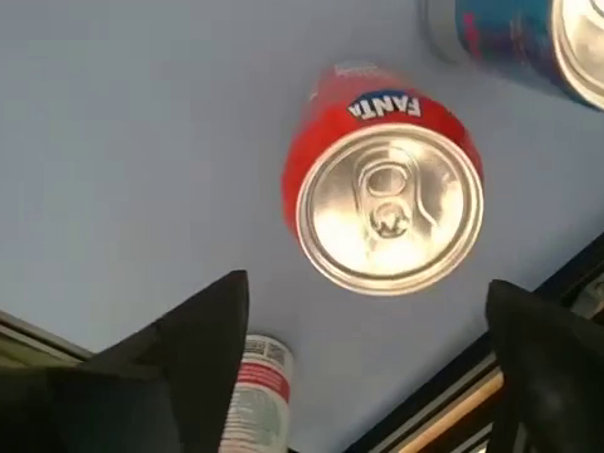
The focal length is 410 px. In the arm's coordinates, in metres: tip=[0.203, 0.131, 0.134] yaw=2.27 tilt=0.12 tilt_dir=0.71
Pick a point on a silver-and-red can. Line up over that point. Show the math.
Silver-and-red can: pixel (383, 181)
Where the gripper would land: (371, 271)
Offset right in the picture ≈ 0.003 m
Offset up in the picture ≈ 0.026 m
Picture right, in the arm's axes = (cos(yaw), sin(yaw)) = (cos(2.27), sin(2.27)) = (-0.644, 0.765)
Picture up, in the arm's axes = (-sin(yaw), cos(yaw)) = (-0.765, -0.644)
Move = offset right × picture right + offset up × picture up = 0.003 × (-0.644, 0.765) + 0.026 × (-0.765, -0.644) = (-0.022, -0.014) m
Goal = tip + move = (0.203, 0.131) + (-0.022, -0.014) = (0.181, 0.117) m
Length of the move = √((-0.022)² + (-0.014)²) = 0.026 m
Already lined up (within 0.02 m)? 0.026 ≥ 0.02, so no
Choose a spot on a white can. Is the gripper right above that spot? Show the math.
White can: pixel (257, 425)
Where the gripper would land: (371, 271)
Offset right in the picture ≈ -0.057 m
Offset up in the picture ≈ -0.150 m
Picture right, in the arm's axes = (cos(yaw), sin(yaw)) = (cos(2.27), sin(2.27)) = (-0.644, 0.765)
Picture up, in the arm's axes = (-sin(yaw), cos(yaw)) = (-0.765, -0.644)
Move = offset right × picture right + offset up × picture up = -0.057 × (-0.644, 0.765) + (-0.150) × (-0.765, -0.644) = (0.151, 0.053) m
Goal = tip + move = (0.203, 0.131) + (0.151, 0.053) = (0.354, 0.184) m
Length of the move = √(0.151² + 0.053²) = 0.160 m
Lined up (within 0.02 m)? 0.160 ≥ 0.02, so no
